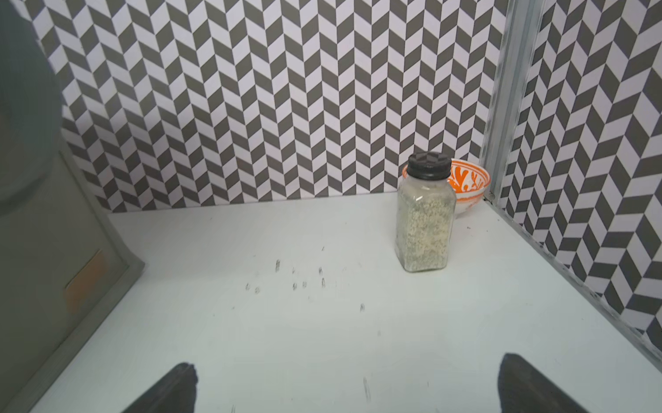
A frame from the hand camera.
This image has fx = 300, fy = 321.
(1) Looking at this photo, is the spice jar at 427,219 or the orange bowl at 470,187 farther from where the picture was taken? Tell me briefly.
Solution: The orange bowl lies farther out.
(2) Tell me the distance between the spice jar at 427,219 and the spot at 342,151. Measure in cm. Tell me briefly.
Solution: That's roughly 23.8 centimetres.
(3) the spot at 336,178 or the spot at 416,337 nearer to camera
Tell me briefly.
Solution: The spot at 416,337 is nearer the lens.
(4) does the camera sit more than 80 centimetres from the spot at 583,279
Solution: No.
(5) What's the z-distance of the spot at 559,354 from the camera (cm)? Tell me briefly.
Solution: Close to 26.1 centimetres.
(6) Okay, how far behind the spot at 405,264 does the spot at 342,151 sit (cm)? Tell me briefly.
Solution: The spot at 342,151 is 16.9 centimetres farther back.
(7) Is the spot at 539,22 in excess of 90 centimetres from the lens?
Solution: No.
